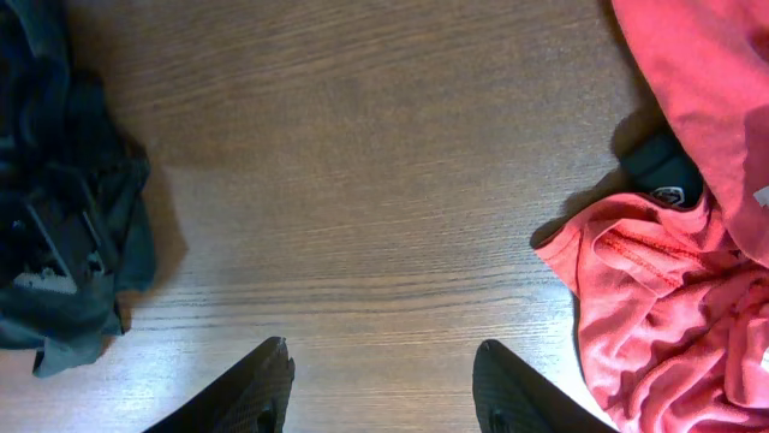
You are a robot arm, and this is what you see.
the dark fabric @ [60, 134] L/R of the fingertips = left
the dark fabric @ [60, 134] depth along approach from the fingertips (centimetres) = 19
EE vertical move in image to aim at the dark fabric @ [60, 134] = up
